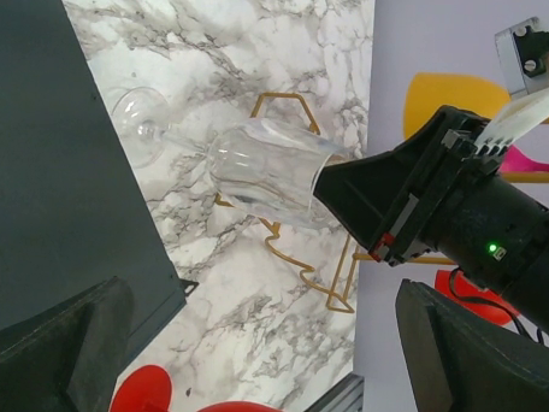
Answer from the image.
[INFO] proximity winner the spot at (285, 98) vs the spot at (110, 194): The spot at (110, 194).
[INFO] estimated depth of the spot at (400, 122): 848 millimeters.
[INFO] the spot at (494, 274) distance from viewpoint: 256 millimeters.
[INFO] lens-to-spot at (354, 408) distance: 901 millimeters.
